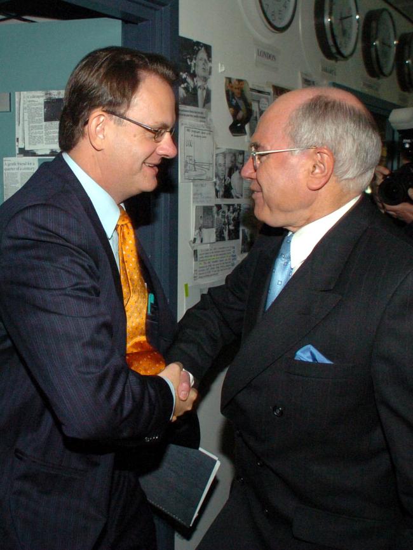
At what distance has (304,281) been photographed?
1415 millimetres

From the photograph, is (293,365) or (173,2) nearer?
(293,365)

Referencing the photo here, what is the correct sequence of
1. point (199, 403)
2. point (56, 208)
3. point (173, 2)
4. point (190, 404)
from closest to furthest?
point (56, 208) < point (190, 404) < point (173, 2) < point (199, 403)

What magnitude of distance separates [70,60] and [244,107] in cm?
87

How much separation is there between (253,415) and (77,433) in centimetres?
48

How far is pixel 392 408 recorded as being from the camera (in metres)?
1.22

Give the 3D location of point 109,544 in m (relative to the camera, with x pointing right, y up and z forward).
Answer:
(-0.30, -0.83, 1.62)

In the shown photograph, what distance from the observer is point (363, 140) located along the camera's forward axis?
4.76ft

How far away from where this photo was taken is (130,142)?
4.97ft

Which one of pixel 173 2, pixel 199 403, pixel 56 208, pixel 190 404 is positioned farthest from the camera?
pixel 199 403

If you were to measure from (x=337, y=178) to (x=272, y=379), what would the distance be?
58cm

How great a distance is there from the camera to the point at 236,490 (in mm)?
1637

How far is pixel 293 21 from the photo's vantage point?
9.92 feet

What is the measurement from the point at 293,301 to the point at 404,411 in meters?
0.39

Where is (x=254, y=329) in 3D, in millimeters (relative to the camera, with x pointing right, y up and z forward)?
(133, -151, 1469)

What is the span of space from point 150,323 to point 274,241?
1.69ft

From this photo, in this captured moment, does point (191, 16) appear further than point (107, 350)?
Yes

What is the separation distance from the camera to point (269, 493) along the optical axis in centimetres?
147

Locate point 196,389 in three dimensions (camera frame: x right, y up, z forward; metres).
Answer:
(-0.04, -0.39, 1.82)

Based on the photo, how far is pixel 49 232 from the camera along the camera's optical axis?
1.22 meters

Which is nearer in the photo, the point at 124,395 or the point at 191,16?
the point at 124,395

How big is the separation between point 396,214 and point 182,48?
4.51 feet

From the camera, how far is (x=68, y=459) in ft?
4.63
